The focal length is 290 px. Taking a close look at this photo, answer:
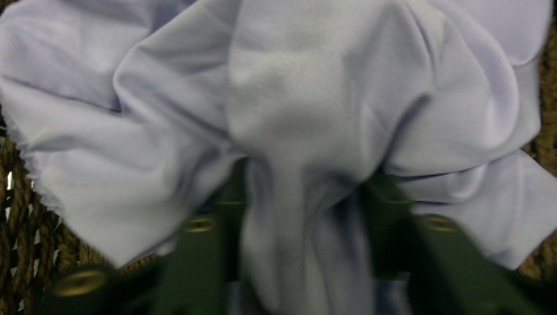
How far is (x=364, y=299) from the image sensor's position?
93 millimetres

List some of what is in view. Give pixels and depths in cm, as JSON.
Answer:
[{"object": "cloth", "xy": [302, 99], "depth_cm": 8.7}]

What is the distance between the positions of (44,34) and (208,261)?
10.2 cm

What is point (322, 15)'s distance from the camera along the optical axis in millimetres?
89

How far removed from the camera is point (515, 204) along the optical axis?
10.7 centimetres

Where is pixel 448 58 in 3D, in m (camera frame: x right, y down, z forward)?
(0.059, -0.035, 0.098)

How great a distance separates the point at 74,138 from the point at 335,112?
0.093 metres

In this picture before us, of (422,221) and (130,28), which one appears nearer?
(422,221)

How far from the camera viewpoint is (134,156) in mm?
104

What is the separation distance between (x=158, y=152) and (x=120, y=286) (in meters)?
0.052

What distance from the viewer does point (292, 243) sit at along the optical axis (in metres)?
0.090

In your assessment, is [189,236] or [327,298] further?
[327,298]

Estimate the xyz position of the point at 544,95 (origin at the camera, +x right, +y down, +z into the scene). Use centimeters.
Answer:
(13.2, -3.1, 14.0)

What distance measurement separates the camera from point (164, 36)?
9.5 cm

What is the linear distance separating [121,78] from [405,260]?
0.360ft

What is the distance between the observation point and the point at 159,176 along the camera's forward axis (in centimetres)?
10.2

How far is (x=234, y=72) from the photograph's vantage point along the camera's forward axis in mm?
93
